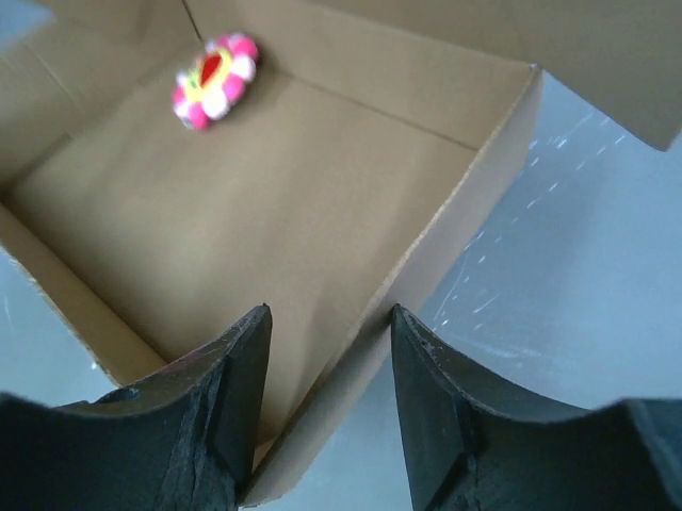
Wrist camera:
Input: Would a person carrying the flower toy over to the box located at (325, 204) have to move it toward the right or the left side of the photo?
Output: Right
Input: Assuming the flower toy stays put, should the box located at (325, 204) be carried down or up in the picture to reach it?
Output: Up
Input: Would going 10 centimetres forward take the gripper's fingertips beyond the flower toy? (Y/N)
Output: N
